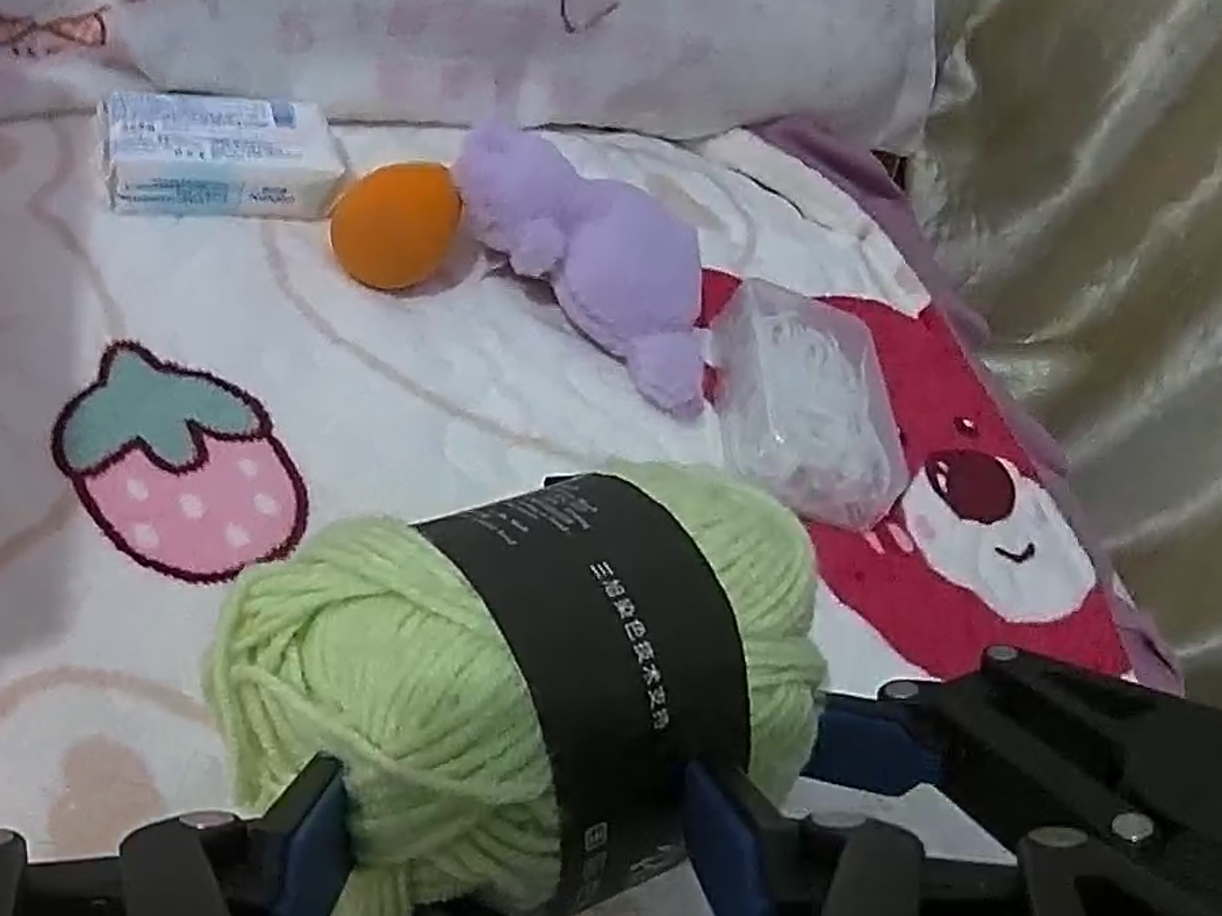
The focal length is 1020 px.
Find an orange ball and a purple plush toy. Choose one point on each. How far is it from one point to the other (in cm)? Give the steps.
Orange ball: pixel (396, 222), depth ≈ 31.3 cm
Purple plush toy: pixel (615, 253), depth ≈ 33.2 cm
Gap across the image ≈ 7.2 cm
Depth gap = 33.2 − 31.3 = 1.9 cm
Distance = √(gap across the image² + depth gap²) = √(7.2² + 1.9²) = 7.4 cm
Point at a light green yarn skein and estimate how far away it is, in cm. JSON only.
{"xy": [358, 651], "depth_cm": 14.5}
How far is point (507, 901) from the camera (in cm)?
14.7
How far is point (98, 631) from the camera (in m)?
0.227
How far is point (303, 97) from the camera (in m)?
0.352
